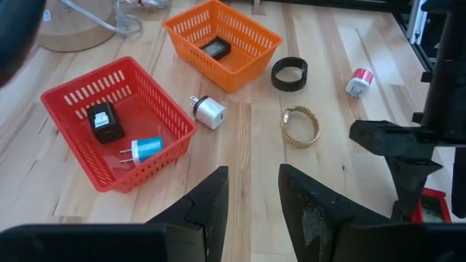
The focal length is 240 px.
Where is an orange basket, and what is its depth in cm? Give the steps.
Position in the image: (240, 36)
Endpoints: (175, 16), (263, 70)
Size in the image = sqrt((263 - 175)^2 + (70 - 16)^2) = 103 px
Physical size ≈ 16.1 cm
Distance from the camera = focal length * physical size / size in the image = 240 * 16.1 / 103 = 37.5 cm
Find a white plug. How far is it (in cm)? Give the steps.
Position in the image: (210, 113)
Endpoints: (199, 121), (213, 99)
Size in the image = sqrt((213 - 199)^2 + (121 - 99)^2) = 26 px
Physical size ≈ 3.5 cm
Distance from the camera = focal length * physical size / size in the image = 240 * 3.5 / 26 = 32.3 cm
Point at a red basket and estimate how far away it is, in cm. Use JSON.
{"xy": [73, 102], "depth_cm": 29.0}
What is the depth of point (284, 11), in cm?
49.5
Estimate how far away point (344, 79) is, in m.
0.40
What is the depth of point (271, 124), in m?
0.34
